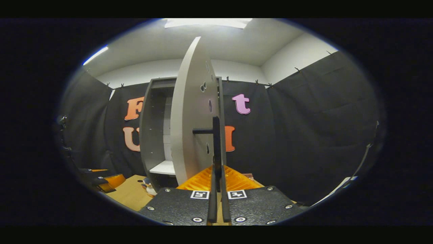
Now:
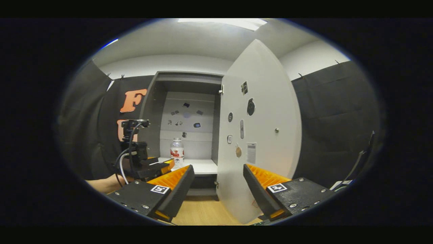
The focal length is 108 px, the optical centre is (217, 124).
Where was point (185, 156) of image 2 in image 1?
hidden
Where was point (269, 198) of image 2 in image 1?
on the gripper
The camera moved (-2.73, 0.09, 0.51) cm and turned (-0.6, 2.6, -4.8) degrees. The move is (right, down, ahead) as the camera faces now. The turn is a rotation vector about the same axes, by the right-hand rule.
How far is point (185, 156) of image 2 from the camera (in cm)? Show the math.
Same point in image 1: hidden, so can't triangulate
Estimated depth: about 69.2 cm
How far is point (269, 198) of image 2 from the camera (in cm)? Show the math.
Same point in image 1: it moves with the camera, so can't triangulate
Estimated depth: about 5.9 cm
